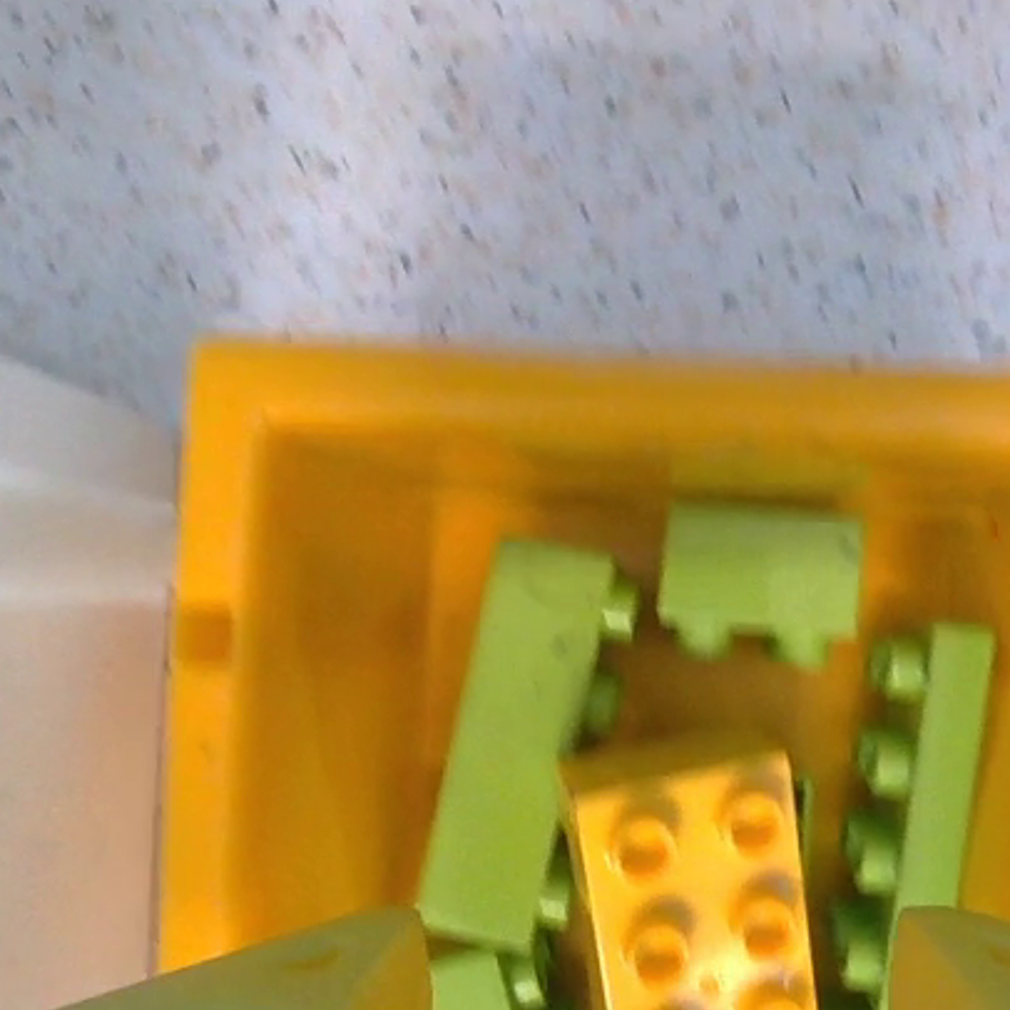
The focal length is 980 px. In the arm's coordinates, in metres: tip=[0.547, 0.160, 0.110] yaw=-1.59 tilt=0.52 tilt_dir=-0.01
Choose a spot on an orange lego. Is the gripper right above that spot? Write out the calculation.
Orange lego: at (685, 829)
Spot straight below the gripper: (659, 857)
Error right in the image: about 0.004 m
Error up in the image: about 0.003 m
Image right, in the arm's axes = (cos(yaw), sin(yaw)) = (cos(-1.59), sin(-1.59)) = (-0.019, -1.000)
Image up, in the arm's axes = (-sin(yaw), cos(yaw)) = (1.000, -0.019)
Move = error right * image right + error up * image up = 0.004 * (-0.019, -1.000) + 0.003 * (1.000, -0.019) = (0.003, -0.004) m
Target = tip + move = (0.547, 0.160) + (0.003, -0.004) = (0.550, 0.156) m
Distance to move = sqrt(0.003^2 + (-0.004)^2) = 0.005 m
Lined up (within 0.02 m)? 0.005 < 0.02, so yes
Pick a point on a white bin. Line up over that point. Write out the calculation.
White bin: at (6, 496)
Spot straight below the gripper: (659, 857)
Error right in the image: about -0.084 m
Error up in the image: about 0.050 m
Image right, in the arm's axes = (cos(yaw), sin(yaw)) = (cos(-1.59), sin(-1.59)) = (-0.019, -1.000)
Image up, in the arm's axes = (-sin(yaw), cos(yaw)) = (1.000, -0.019)
Move = error right * image right + error up * image up = -0.084 * (-0.019, -1.000) + 0.050 * (1.000, -0.019) = (0.052, 0.083) m
Target = tip + move = (0.547, 0.160) + (0.052, 0.083) = (0.599, 0.243) m
Distance to move = sqrt(0.052^2 + 0.083^2) = 0.098 m
Lined up before moving (within 0.02 m)? 0.098 >= 0.02, so no
